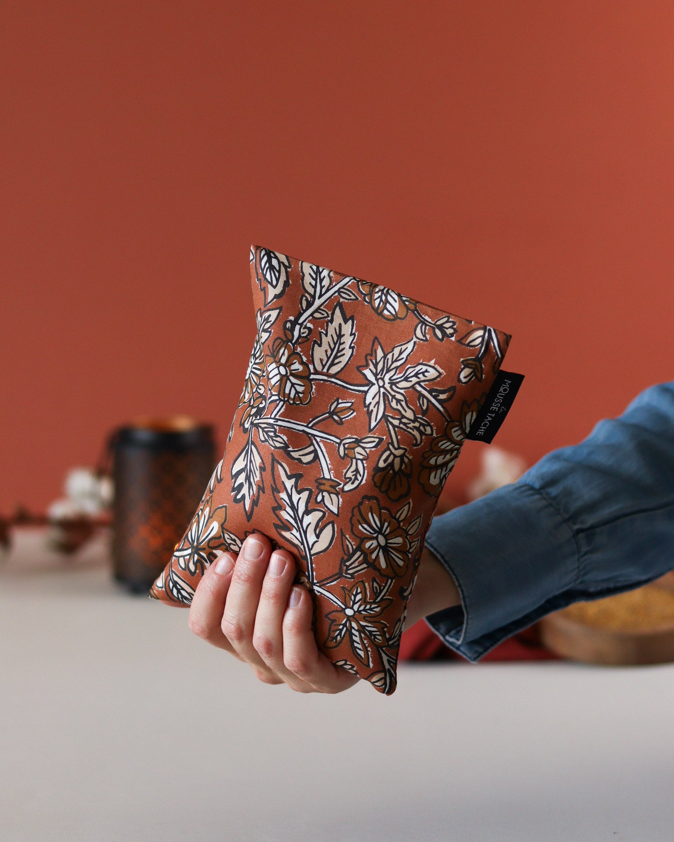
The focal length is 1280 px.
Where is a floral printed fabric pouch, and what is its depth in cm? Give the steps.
Location: (342, 449)
Endpoints: (318, 644), (369, 284)
Span in pixels = √((369 − 318)² + (644 − 284)²) = 364 px
Physical span ≈ 18.0 cm
Distance from the camera = focal length × physical span / span in pixels = 1280 × 18.0 / 364 = 63.3 cm
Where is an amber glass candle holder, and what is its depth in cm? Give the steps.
Location: (156, 491)
Endpoints: (130, 589), (176, 418)
Span in pixels = √((176 − 130)² + (589 − 418)²) = 177 px
Physical span ≈ 15.5 cm
Distance from the camera = focal length × physical span / span in pixels = 1280 × 15.5 / 177 = 112.1 cm
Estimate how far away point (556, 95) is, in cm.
137.6
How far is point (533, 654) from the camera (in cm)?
94.6
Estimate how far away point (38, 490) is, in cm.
144.5
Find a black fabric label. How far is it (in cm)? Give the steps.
Location: (495, 407)
Endpoints: (477, 440), (513, 374)
Span in pixels = √((513 − 477)² + (440 − 374)²) = 75 px
Physical span ≈ 3.7 cm
Distance from the camera = focal length × physical span / span in pixels = 1280 × 3.7 / 75 = 63.1 cm
